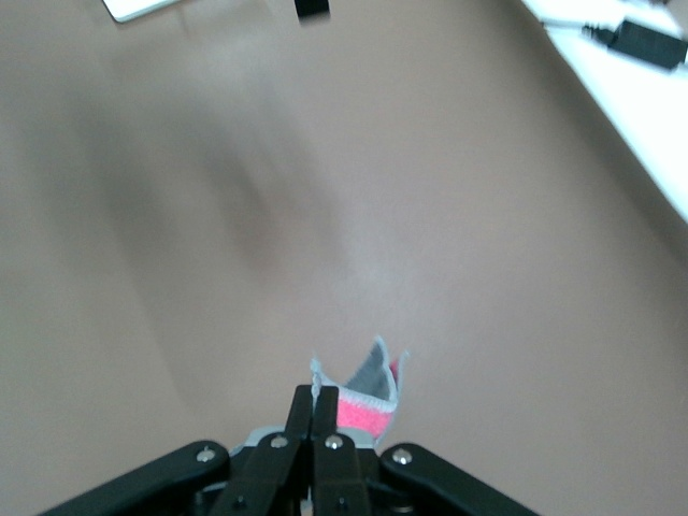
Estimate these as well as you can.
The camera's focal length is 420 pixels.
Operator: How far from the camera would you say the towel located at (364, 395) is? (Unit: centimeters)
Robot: About 17.3 centimeters from the camera.
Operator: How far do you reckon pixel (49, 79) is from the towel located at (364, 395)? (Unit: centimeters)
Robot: Around 68.7 centimeters.
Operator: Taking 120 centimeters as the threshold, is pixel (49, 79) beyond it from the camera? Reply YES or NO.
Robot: NO
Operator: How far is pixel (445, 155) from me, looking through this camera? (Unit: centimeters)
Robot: About 59.6 centimeters from the camera.
